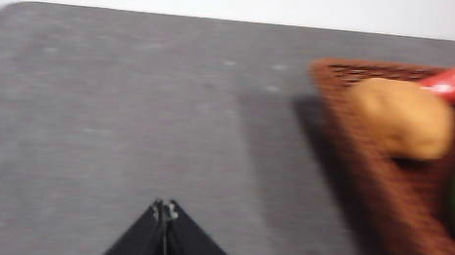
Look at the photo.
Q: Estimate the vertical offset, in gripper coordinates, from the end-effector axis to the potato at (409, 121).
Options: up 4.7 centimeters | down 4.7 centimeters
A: down 4.7 centimeters
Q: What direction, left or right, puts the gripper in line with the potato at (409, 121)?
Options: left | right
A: right
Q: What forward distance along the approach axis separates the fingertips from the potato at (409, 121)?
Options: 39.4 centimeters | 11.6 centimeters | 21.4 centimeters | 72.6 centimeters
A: 21.4 centimeters
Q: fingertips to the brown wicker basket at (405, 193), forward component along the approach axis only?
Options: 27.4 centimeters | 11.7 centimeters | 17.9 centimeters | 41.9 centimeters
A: 11.7 centimeters
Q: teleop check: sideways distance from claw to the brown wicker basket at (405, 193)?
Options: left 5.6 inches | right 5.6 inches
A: right 5.6 inches
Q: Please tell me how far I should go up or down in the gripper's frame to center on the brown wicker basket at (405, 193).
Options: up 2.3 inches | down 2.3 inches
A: down 2.3 inches
